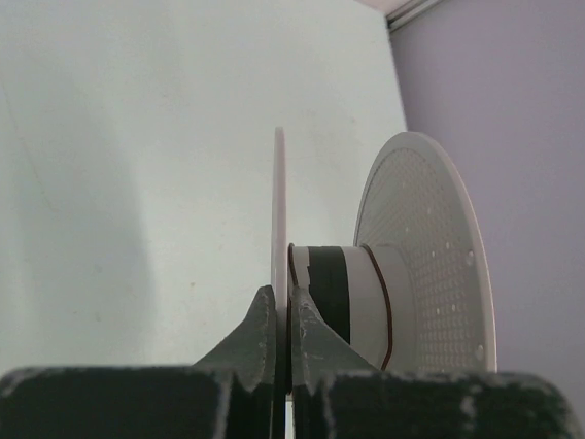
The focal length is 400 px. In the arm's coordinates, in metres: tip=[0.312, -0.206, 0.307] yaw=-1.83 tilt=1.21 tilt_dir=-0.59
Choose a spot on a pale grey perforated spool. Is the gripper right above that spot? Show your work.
Pale grey perforated spool: at (416, 210)
Where the gripper would land: (81, 317)
Offset right in the picture ≈ 0.064 m
Offset up in the picture ≈ 0.040 m
Picture right, in the arm's axes = (cos(yaw), sin(yaw)) = (cos(-1.83), sin(-1.83)) = (-0.256, -0.967)
Picture up, in the arm's axes = (-sin(yaw), cos(yaw)) = (0.967, -0.256)
Move = offset right * picture right + offset up * picture up = 0.064 * (-0.256, -0.967) + 0.040 * (0.967, -0.256) = (0.022, -0.072) m
Goal = tip + move = (0.312, -0.206) + (0.022, -0.072) = (0.334, -0.278) m
Length of the move = sqrt(0.022^2 + (-0.072)^2) = 0.075 m
Lined up (within 0.02 m)? 0.075 >= 0.02, so no
